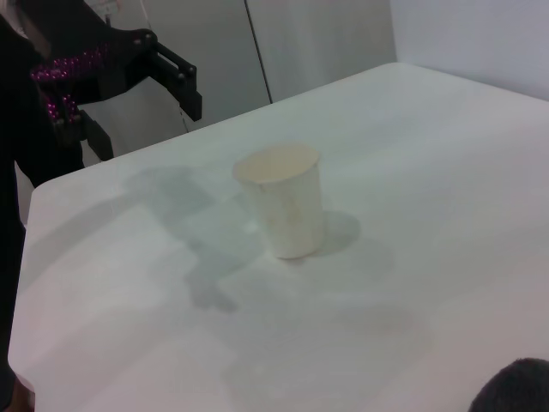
<question>What distance separates the surface at <462, 23> from the surface at <270, 272>? Give it in inches.</question>
<answer>18.0 inches</answer>
<question>Is the cup at <283, 210> nearer the camera than the surface at <68, 195>, or is it the reverse?</question>
<answer>The cup at <283, 210></answer>
<question>What distance separates the surface at <214, 275> from the camera? Give it in inches.</question>
<answer>17.5 inches</answer>
<question>So is the surface at <402, 81> further from the camera than 20 inches, would you say?</question>
<answer>Yes</answer>
<question>what is the distance from camera to the surface at <462, 23> minus the distance to the surface at <494, 324>
Give it in inches.</question>
<answer>13.8 inches</answer>
<question>Judging from the image, how far is the cup at <283, 210> from the surface at <214, 275>? Give it in inches.</question>
<answer>3.5 inches</answer>
<question>Is the surface at <528, 59> or the surface at <270, 272> the nearer one?</question>
<answer>The surface at <270, 272></answer>
